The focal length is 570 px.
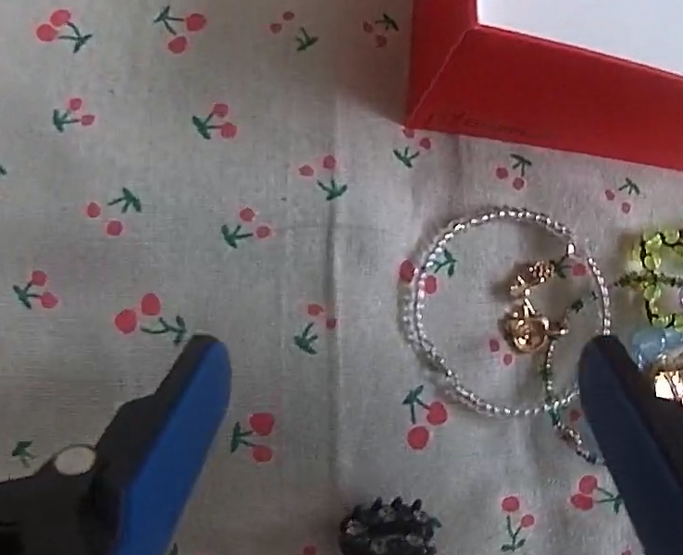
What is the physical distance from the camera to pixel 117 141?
139mm

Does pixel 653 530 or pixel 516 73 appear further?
pixel 516 73

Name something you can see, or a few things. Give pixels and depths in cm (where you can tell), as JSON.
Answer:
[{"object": "open red box", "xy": [490, 79], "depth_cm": 12.6}, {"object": "cherry-print cloth", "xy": [54, 33], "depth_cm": 13.7}, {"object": "clear bead bracelet", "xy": [419, 333]}]

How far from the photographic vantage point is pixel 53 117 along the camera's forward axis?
13.6 centimetres

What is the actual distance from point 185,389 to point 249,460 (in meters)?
0.053

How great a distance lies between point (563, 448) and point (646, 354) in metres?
0.041

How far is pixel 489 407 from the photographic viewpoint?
0.153 m

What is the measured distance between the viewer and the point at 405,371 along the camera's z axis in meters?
0.150

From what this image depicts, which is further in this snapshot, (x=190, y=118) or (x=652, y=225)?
(x=652, y=225)

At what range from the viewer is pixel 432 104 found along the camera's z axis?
144 millimetres

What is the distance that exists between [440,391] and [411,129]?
0.074 metres

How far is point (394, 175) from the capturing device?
0.510 ft

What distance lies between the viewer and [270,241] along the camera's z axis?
0.147 meters

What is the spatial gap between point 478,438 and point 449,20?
110 mm

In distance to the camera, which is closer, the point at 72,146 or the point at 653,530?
the point at 653,530

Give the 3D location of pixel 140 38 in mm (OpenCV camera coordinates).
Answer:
(-58, -64, 142)

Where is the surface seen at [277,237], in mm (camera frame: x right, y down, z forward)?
(-17, -10, 147)

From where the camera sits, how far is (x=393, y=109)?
6.22 inches
